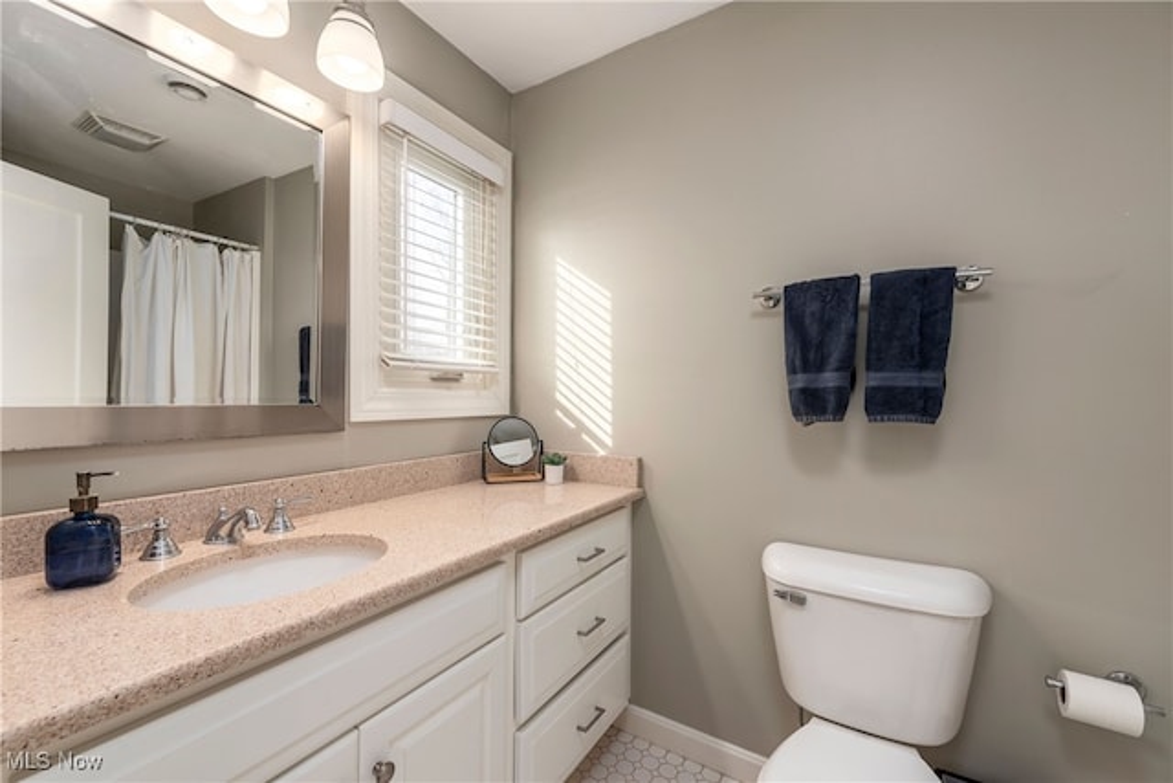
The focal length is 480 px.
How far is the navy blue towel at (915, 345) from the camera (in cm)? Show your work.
Opposite edges: (914, 268), (901, 422)
Real span ≈ 37.1 cm
Apparent span = √((914 − 901)² + (422 − 268)²) = 155 px
Depth = focal length × real span / apparent span = 480 × 37.1 / 155 = 114.9 cm
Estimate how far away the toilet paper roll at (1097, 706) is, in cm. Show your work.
Opposite edges: (1050, 681), (1145, 706)
Real span ≈ 20.1 cm
Apparent span = √((1145 − 1050)² + (706 − 681)²) = 98 px
Depth = focal length × real span / apparent span = 480 × 20.1 / 98 = 98.4 cm
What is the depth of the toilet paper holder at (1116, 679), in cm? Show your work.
Opposite edges: (1045, 685), (1165, 709)
Real span ≈ 26.4 cm
Apparent span = √((1165 − 1045)² + (709 − 685)²) = 122 px
Depth = focal length × real span / apparent span = 480 × 26.4 / 122 = 103.9 cm
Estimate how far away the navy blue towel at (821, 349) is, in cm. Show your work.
Opposite edges: (824, 277), (823, 422)
Real span ≈ 38.1 cm
Apparent span = √((824 − 823)² + (422 − 277)²) = 145 px
Depth = focal length × real span / apparent span = 480 × 38.1 / 145 = 126.1 cm
